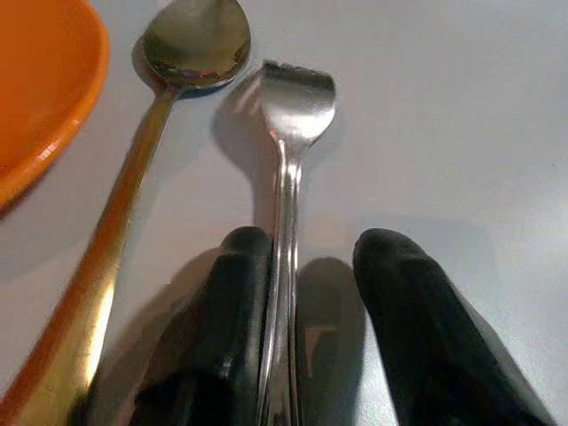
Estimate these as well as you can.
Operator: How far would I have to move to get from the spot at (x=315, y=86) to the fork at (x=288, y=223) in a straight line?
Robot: 54 millimetres
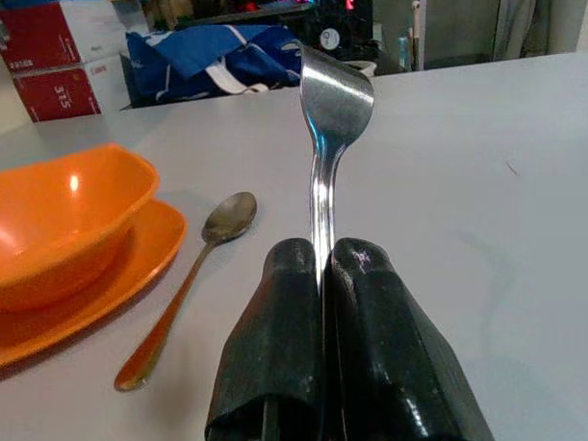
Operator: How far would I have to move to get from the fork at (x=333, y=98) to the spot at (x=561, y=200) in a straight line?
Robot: 257 millimetres
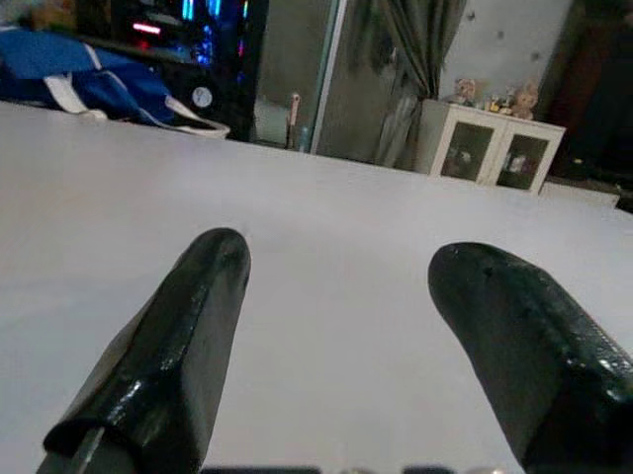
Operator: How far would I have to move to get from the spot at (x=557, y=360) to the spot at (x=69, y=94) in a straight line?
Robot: 931 millimetres
